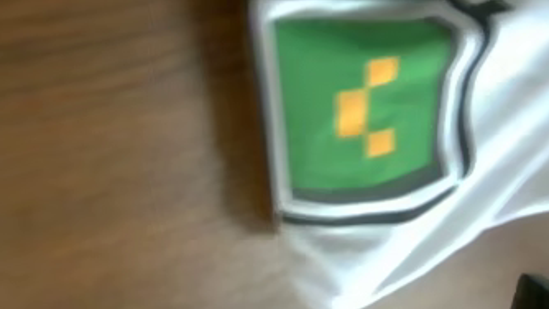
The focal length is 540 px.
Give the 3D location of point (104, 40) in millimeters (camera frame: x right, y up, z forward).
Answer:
(-52, 35, 159)

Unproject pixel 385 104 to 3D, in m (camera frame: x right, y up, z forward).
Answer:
(0.035, 0.016, 0.171)

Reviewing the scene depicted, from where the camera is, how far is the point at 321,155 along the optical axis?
175 mm

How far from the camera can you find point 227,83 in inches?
7.33

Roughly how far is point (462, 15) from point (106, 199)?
0.136 metres

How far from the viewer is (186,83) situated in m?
0.179

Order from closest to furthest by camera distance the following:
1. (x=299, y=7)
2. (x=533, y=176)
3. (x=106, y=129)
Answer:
(x=299, y=7) < (x=106, y=129) < (x=533, y=176)

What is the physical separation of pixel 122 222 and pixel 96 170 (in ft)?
0.083

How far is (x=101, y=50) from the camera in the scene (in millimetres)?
161

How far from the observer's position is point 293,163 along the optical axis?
176 millimetres

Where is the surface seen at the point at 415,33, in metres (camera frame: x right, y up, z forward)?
(0.044, 0.038, 0.166)

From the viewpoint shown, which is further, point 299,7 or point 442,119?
point 442,119

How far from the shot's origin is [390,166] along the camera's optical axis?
184 millimetres

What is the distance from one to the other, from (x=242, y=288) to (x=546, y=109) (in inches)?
5.86

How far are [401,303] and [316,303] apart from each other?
111 mm

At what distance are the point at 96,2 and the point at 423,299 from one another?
0.250 meters

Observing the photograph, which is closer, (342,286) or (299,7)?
(299,7)

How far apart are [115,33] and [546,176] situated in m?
0.194

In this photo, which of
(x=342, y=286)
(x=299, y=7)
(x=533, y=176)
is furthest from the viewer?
(x=533, y=176)

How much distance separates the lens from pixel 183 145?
19.1cm

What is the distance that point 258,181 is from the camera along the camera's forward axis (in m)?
0.215

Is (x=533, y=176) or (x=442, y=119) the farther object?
(x=533, y=176)

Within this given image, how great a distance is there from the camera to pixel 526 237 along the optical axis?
0.337m
